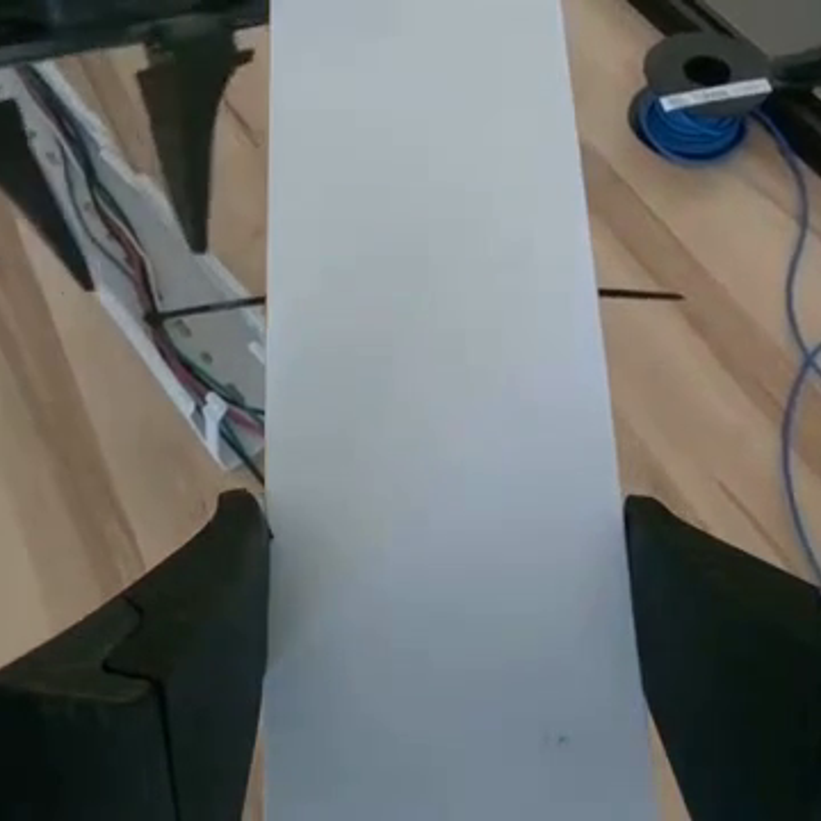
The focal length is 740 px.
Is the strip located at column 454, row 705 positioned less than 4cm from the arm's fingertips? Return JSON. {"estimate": true}
